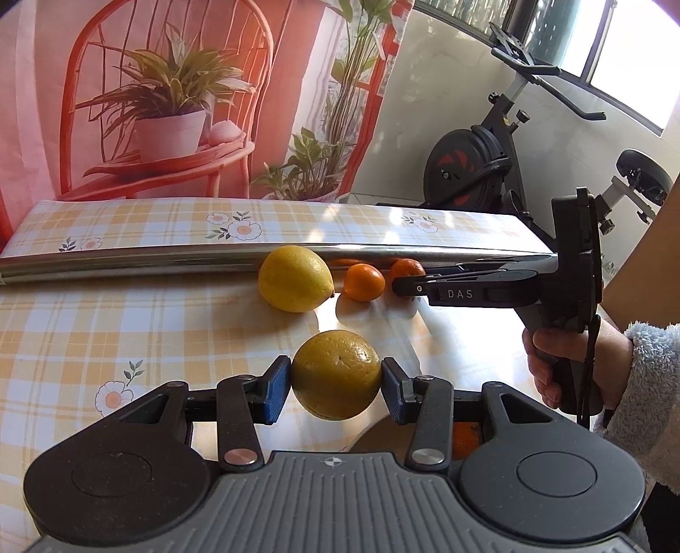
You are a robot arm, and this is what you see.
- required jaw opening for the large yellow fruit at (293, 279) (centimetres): 6
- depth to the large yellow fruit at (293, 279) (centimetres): 25
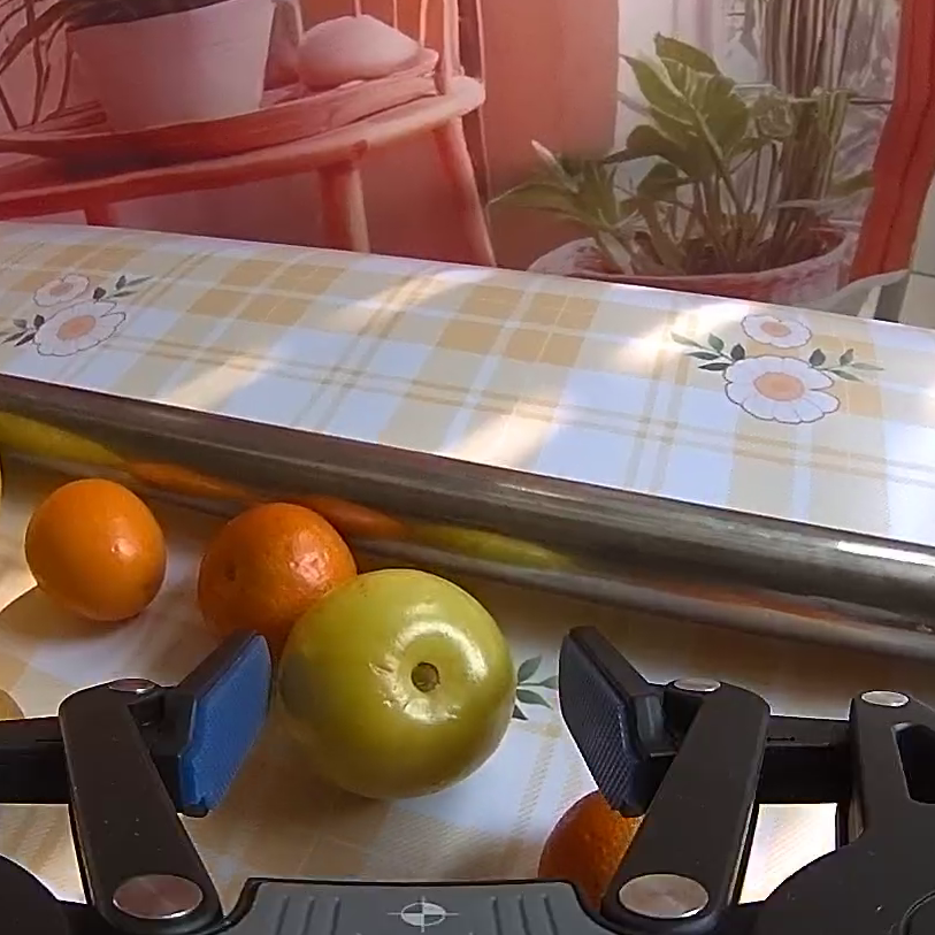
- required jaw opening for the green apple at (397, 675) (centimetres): 4
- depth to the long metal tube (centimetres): 18
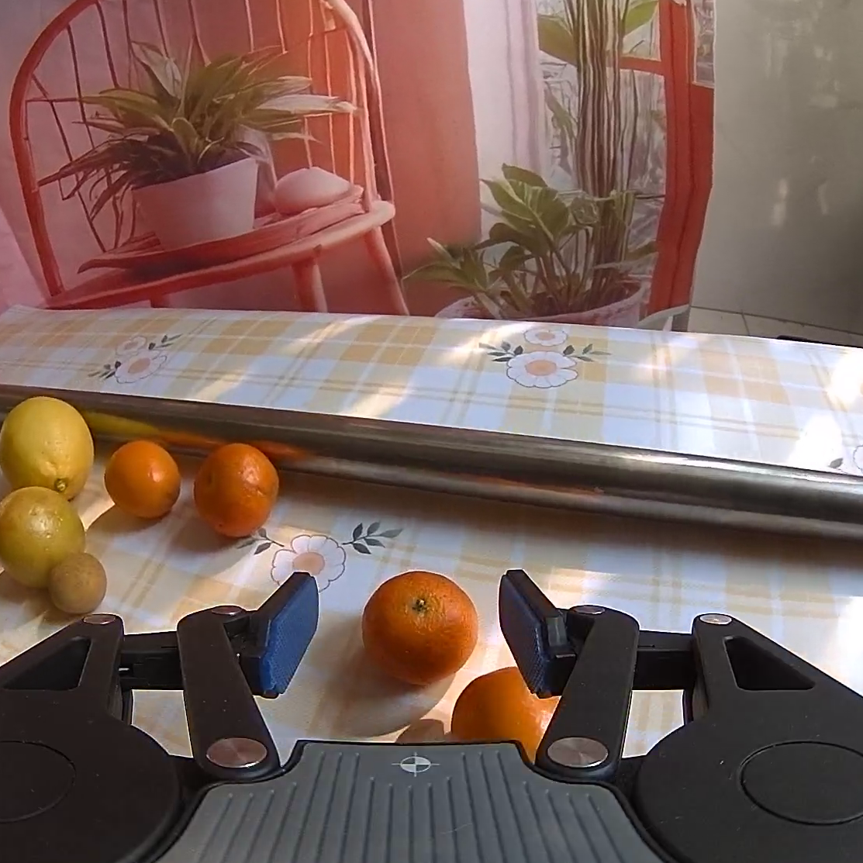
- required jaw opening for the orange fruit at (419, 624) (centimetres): 4
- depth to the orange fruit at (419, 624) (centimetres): 17
